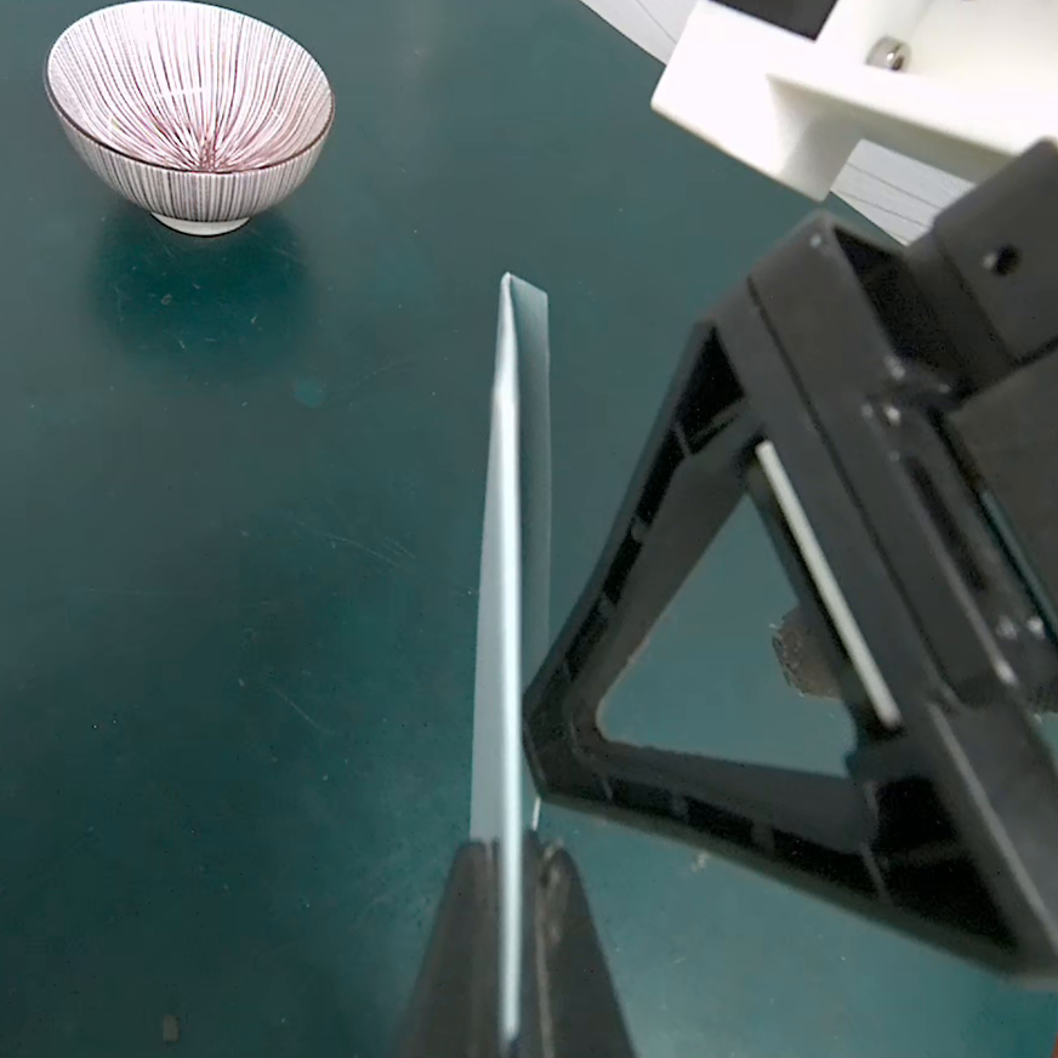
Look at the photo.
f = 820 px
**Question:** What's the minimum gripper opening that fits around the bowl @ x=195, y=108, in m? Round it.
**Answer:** Approx. 0.11 m.

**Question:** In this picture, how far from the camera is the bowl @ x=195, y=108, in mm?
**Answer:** Approx. 380 mm.

